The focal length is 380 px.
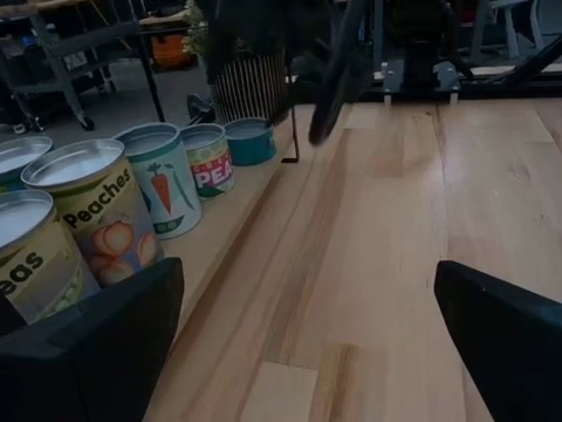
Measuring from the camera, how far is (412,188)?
0.44 m

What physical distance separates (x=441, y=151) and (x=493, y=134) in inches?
3.58

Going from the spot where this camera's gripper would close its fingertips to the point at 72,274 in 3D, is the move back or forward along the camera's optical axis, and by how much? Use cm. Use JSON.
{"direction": "forward", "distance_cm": 8.5}

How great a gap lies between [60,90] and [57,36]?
0.50 metres

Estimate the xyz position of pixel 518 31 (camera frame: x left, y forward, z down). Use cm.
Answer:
(-165.9, 262.7, -125.9)

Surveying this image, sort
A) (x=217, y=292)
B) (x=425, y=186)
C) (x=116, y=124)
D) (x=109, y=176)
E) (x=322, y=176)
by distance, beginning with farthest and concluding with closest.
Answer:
(x=116, y=124)
(x=322, y=176)
(x=425, y=186)
(x=217, y=292)
(x=109, y=176)

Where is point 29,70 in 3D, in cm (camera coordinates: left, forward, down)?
(225.5, 339.3, -125.7)

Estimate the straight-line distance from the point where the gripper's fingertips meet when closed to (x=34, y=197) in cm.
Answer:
18.5

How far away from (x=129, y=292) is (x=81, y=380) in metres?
0.02

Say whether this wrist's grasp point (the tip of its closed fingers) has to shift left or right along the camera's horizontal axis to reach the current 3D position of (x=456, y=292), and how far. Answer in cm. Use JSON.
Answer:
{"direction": "right", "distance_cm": 3.5}

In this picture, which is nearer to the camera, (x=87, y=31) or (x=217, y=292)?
(x=217, y=292)

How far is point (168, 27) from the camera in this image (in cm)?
345.1

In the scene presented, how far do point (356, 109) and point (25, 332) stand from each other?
2.161 ft

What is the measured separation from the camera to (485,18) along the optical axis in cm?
261.6

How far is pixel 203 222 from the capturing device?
0.35 meters

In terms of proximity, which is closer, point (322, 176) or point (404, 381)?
point (404, 381)

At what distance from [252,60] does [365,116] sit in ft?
0.68

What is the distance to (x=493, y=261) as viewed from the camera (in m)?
0.33

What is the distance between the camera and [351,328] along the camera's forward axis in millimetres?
289

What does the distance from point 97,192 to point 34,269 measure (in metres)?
0.07

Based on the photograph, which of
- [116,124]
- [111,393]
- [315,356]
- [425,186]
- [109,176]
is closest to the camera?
[111,393]

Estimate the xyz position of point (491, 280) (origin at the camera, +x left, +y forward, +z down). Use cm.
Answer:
(-5.1, 9.1, 1.7)

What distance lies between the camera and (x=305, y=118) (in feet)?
2.14

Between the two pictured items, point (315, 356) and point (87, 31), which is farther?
point (87, 31)

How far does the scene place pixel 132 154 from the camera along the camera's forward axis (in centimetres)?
28.9

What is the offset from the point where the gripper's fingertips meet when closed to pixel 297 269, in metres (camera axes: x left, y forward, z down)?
(-0.005, 0.242, 0.033)

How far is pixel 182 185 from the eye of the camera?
0.32 meters
